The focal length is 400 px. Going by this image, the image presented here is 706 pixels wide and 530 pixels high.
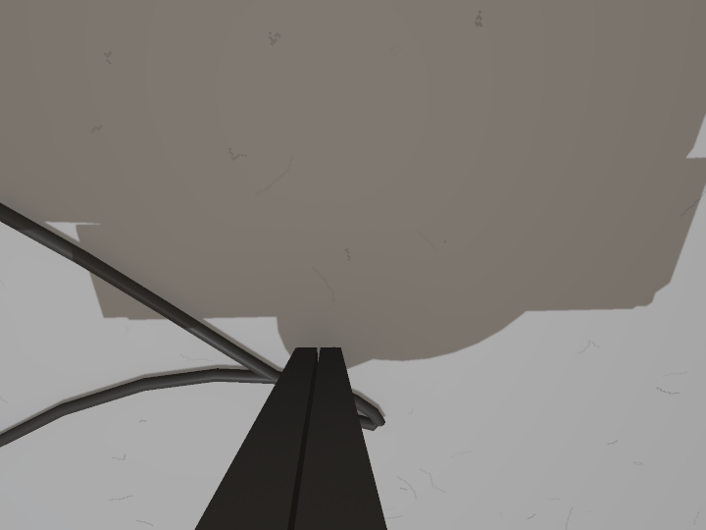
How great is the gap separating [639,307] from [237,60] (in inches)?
4.67

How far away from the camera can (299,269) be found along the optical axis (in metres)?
0.101

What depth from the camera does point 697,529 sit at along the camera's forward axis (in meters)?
0.150

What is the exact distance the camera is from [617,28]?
8.1 centimetres

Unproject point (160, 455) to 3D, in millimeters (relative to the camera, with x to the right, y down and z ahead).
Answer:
(-62, 62, 128)

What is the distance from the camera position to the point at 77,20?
3.07 inches

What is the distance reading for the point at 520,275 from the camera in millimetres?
104

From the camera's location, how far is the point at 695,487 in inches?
5.51

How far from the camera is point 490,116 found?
8.7cm

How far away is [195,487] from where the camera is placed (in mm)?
134

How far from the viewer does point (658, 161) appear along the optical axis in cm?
9.2

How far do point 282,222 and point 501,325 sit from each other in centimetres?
6.6

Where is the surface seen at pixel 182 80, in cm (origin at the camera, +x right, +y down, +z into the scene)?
(-3.6, -3.8, 8.3)

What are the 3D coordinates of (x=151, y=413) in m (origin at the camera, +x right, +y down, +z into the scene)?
(-0.061, 0.045, 0.120)
